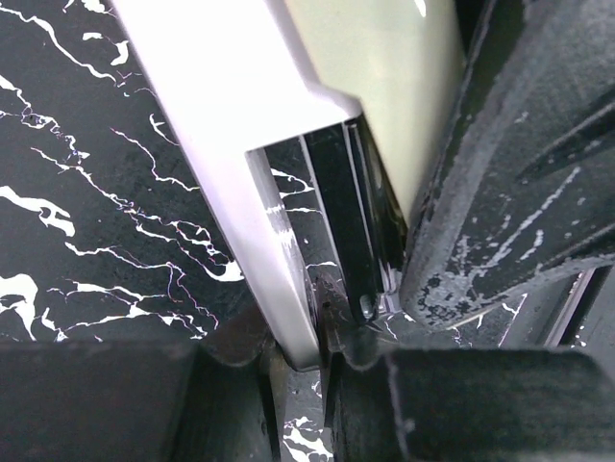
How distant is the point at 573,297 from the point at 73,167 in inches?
13.42

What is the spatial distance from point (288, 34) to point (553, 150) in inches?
1.52

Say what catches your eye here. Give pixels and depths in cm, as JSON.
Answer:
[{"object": "black magazine channel", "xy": [346, 221], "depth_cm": 7.3}]

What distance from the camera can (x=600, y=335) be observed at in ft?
0.828

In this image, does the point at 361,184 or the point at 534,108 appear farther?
the point at 361,184

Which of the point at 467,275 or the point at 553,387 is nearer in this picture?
the point at 553,387

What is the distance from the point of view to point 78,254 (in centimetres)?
22.8

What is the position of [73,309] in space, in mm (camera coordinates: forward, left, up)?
(228, 145, -46)

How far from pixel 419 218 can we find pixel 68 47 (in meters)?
0.259

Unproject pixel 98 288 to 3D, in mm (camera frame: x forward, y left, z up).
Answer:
(229, 130, -33)

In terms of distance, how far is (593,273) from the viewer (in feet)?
0.852

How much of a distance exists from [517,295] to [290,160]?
186 millimetres

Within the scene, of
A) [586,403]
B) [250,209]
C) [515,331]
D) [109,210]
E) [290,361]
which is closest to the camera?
[586,403]

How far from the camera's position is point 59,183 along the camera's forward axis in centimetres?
22.7

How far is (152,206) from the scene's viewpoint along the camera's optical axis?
0.760 ft

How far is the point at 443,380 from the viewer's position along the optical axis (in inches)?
1.52

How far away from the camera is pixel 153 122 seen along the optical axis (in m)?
0.232

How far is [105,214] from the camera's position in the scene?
23.0cm
